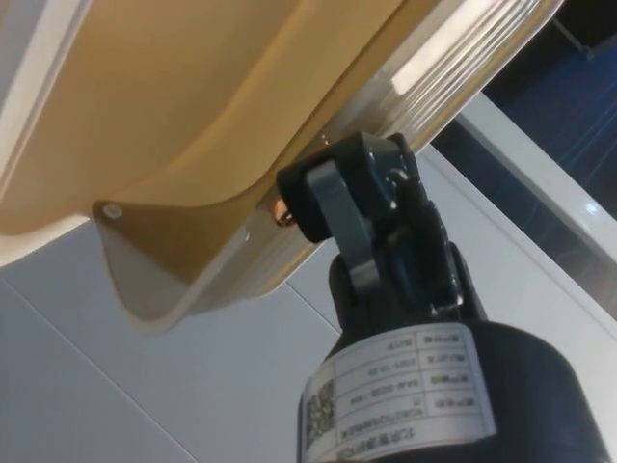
What's the depth to point column 501, row 181 (meters)?
1.9
For this image, determine the depth of point column 503, row 122. Give it in meters.
1.8
Now determine: point column 162, row 126 or point column 46, row 403, which is farther from the camera?
point column 46, row 403
